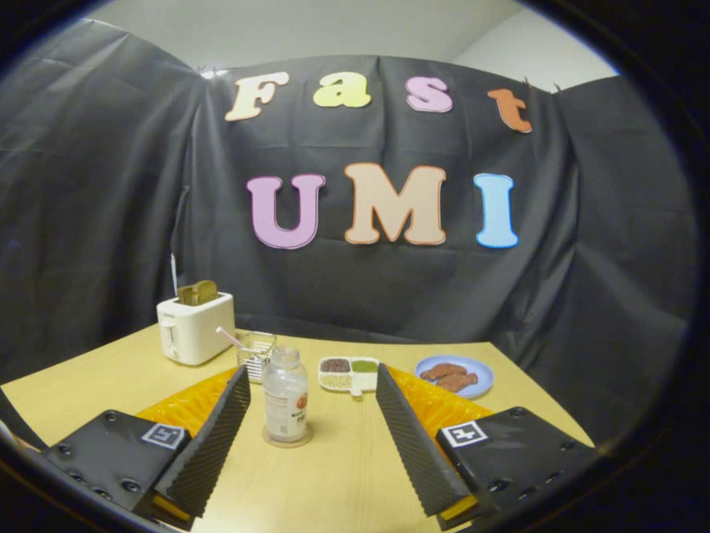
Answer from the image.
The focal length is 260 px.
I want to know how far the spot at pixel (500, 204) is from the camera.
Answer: 793 mm.
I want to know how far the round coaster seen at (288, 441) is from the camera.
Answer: 298 mm.
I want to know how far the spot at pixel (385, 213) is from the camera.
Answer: 860 mm.
